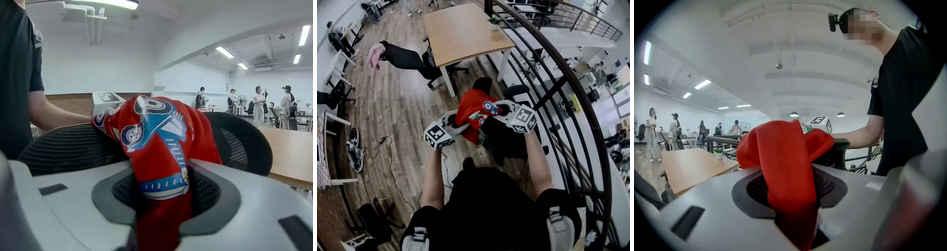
larger camera distance the spot at pixel column 166, row 16 or the spot at pixel column 207, row 55	spot at pixel column 207, row 55
larger camera distance the spot at pixel column 159, row 64 or the spot at pixel column 215, row 16	spot at pixel column 159, row 64
larger camera distance the spot at pixel column 233, row 75 or the spot at pixel column 158, row 18	spot at pixel column 233, row 75
